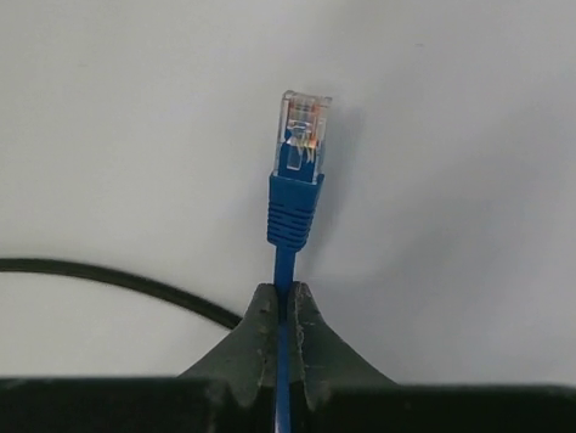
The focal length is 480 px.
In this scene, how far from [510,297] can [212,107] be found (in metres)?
0.103

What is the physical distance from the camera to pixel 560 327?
0.132 metres

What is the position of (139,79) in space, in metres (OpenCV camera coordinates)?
(-0.046, -0.042, 0.149)

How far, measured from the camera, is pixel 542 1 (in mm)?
105

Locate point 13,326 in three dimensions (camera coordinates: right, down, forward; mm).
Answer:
(-132, 53, 226)

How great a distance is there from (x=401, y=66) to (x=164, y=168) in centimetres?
8.2

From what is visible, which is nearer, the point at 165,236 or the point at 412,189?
the point at 412,189

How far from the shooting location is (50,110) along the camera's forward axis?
166mm

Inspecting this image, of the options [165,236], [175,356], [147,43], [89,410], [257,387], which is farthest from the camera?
[175,356]

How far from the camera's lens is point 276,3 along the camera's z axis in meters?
0.125

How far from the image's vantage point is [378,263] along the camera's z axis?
0.475 feet

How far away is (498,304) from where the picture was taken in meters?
0.136

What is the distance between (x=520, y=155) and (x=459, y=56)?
0.094 ft

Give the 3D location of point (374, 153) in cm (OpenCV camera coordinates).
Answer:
(2.4, -1.7, 13.2)

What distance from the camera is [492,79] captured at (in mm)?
114

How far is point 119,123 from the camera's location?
158 millimetres

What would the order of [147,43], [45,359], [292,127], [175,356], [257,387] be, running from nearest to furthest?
[257,387]
[292,127]
[147,43]
[175,356]
[45,359]

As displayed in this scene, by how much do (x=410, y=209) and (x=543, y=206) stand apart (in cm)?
3.4

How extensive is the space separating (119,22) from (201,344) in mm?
117

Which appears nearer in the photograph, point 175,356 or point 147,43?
point 147,43

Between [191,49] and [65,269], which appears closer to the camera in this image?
[191,49]

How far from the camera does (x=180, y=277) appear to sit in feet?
0.579

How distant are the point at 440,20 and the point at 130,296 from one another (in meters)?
0.147
